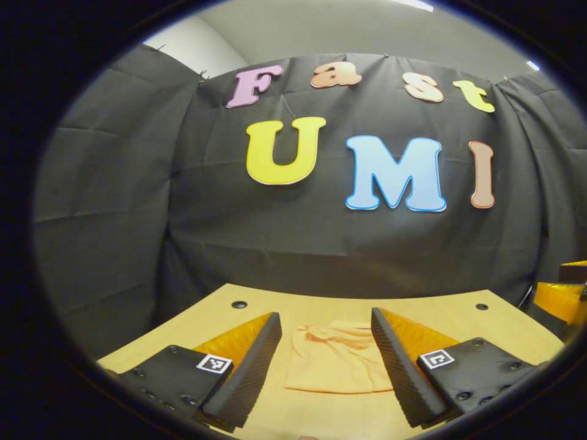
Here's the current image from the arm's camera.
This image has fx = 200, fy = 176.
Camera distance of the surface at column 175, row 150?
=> 931 millimeters
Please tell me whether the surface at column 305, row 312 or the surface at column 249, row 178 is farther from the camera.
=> the surface at column 249, row 178
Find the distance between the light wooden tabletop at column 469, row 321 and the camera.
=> 338 millimeters
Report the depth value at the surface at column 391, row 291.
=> 635 millimeters
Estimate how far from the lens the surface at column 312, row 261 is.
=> 708 millimeters
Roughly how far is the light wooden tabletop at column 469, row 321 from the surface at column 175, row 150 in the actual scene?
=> 1607 millimeters
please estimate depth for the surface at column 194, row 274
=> 864 millimeters
